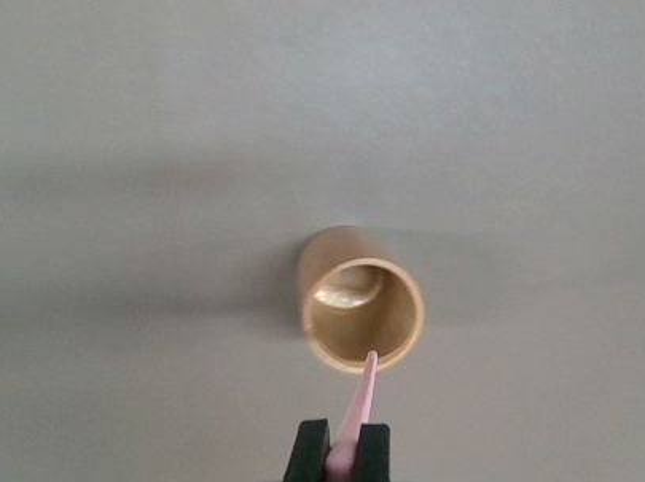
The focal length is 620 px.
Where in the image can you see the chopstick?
(355, 417)

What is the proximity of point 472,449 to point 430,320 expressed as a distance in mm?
141

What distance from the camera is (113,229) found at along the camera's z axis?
0.519 m

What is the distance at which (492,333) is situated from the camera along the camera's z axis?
1.833 feet

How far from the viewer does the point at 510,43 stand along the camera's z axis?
0.502 m

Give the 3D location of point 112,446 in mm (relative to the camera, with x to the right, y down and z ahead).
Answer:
(-182, 180, 560)

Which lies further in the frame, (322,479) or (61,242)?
(61,242)

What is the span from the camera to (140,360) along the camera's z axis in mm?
544

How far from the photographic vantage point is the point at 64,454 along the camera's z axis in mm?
559

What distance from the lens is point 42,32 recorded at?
0.483m

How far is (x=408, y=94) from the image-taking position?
50.7 cm

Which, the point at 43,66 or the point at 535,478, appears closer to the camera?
the point at 43,66

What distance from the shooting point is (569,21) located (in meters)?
0.500

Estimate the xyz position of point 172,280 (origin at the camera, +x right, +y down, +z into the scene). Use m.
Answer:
(-0.124, 0.033, 0.531)

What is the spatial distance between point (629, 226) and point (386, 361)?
0.931 feet

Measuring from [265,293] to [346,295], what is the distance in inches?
2.75

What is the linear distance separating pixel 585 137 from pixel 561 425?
280 mm

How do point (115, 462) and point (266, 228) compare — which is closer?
point (266, 228)
